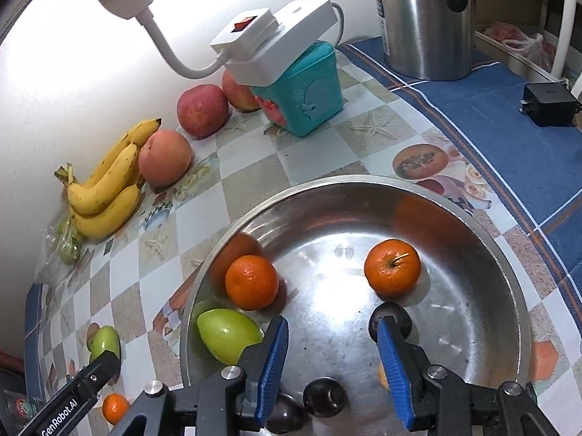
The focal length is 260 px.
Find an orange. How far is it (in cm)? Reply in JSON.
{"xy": [251, 283], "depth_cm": 17.3}
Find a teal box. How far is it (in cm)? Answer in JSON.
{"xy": [304, 97], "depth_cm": 21.8}
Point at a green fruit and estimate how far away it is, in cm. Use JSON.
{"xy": [225, 331], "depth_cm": 16.0}
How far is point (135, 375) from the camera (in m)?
0.201
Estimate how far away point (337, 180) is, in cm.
18.6
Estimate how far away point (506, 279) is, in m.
0.134
